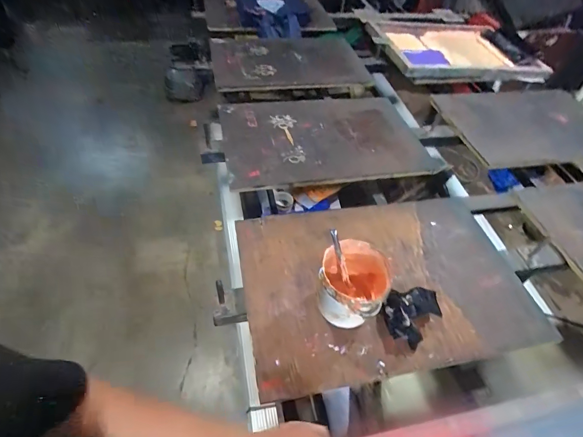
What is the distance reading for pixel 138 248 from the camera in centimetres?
185.0

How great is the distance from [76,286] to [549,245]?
193.3 cm

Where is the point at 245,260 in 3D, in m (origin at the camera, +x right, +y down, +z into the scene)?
(-0.101, 0.092, 0.764)

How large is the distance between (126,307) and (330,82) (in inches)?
56.75

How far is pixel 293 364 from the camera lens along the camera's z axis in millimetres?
604

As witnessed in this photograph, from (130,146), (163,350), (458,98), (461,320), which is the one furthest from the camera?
(130,146)

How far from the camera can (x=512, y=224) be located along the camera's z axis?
7.195 ft

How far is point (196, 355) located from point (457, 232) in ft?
3.825

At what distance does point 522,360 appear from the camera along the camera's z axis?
117.4 centimetres

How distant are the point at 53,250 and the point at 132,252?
1.209 ft

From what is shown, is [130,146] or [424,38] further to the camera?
[130,146]

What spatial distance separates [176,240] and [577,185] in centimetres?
168.2

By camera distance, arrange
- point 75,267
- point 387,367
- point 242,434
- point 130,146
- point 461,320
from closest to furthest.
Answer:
point 242,434
point 387,367
point 461,320
point 75,267
point 130,146

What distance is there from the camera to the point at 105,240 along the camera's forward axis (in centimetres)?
183.3

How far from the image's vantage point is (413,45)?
1.645 meters

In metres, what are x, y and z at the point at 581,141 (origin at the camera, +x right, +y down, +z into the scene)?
(1.068, -0.284, 1.274)

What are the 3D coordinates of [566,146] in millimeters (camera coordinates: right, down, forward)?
(1032, -269, 1297)

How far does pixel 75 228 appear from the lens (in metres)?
1.796

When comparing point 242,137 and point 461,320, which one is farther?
point 242,137

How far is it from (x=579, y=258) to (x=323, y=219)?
74.8 centimetres

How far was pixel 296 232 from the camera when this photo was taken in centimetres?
81.2

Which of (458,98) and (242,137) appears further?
(458,98)

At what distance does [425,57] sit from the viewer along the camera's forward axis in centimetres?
171.6
